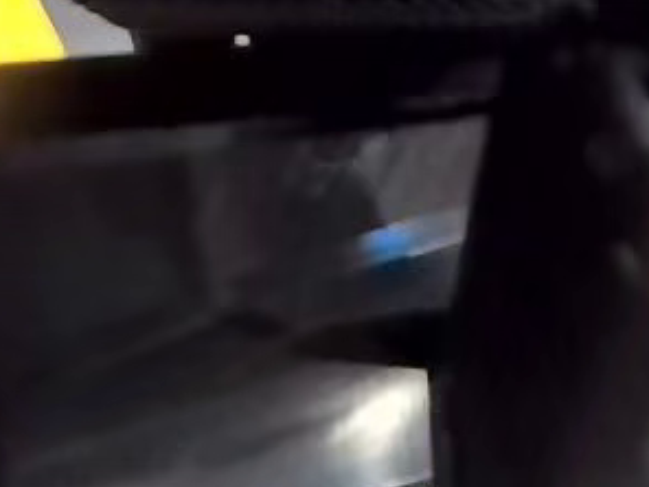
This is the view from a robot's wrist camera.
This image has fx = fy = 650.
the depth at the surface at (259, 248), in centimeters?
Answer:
8.6 cm
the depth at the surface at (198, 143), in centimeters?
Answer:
7.3 cm
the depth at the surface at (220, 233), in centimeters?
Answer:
8.4 cm
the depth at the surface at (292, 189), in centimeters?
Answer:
8.2 cm
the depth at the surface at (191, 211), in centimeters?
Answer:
8.2 cm
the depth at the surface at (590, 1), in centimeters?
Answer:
5.8 cm
